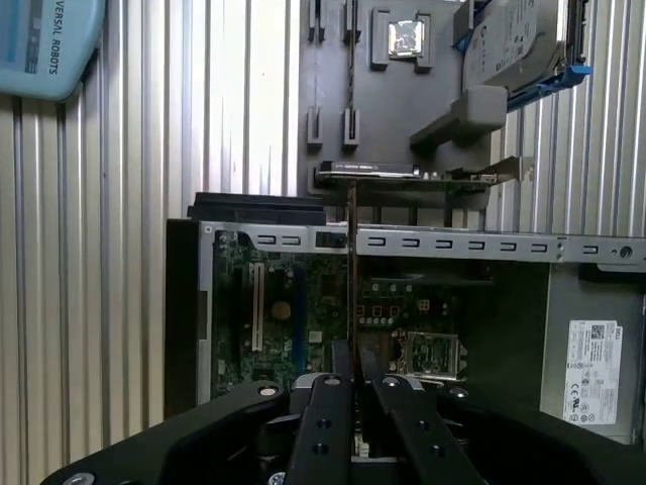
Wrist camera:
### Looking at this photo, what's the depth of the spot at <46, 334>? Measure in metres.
Approximately 0.40 m.

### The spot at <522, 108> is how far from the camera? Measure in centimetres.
The depth is 43 cm.

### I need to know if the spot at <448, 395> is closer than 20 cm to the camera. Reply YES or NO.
YES.

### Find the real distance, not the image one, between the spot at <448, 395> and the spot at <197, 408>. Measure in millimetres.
Looks like 68 mm.

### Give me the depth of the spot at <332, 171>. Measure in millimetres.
339 mm from the camera.

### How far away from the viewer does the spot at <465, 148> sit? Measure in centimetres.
Estimated at 42 cm.

